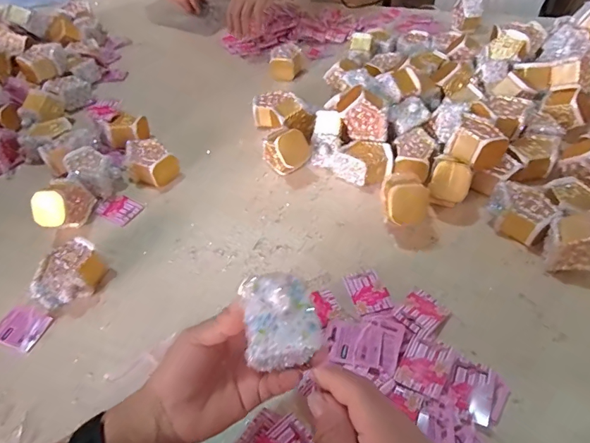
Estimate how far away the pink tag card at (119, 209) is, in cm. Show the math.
Endpoints: (99, 201), (133, 219)
Actual size ≈ 5.9 cm
Size in pixels = √((133 - 99)² + (219 - 201)²) = 38 px
Focal length ≈ 410 px
Distance = focal length · actual size / size in pixels = 410 · 5.9 / 38 = 63.7 cm
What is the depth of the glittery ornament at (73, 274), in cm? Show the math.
Endpoints: (30, 296), (101, 258)
Actual size ≈ 10.3 cm
Size in pixels = √((101 - 30)² + (296 - 258)²) = 81 px
Distance = focal length · actual size / size in pixels = 410 · 10.3 / 81 = 52.1 cm
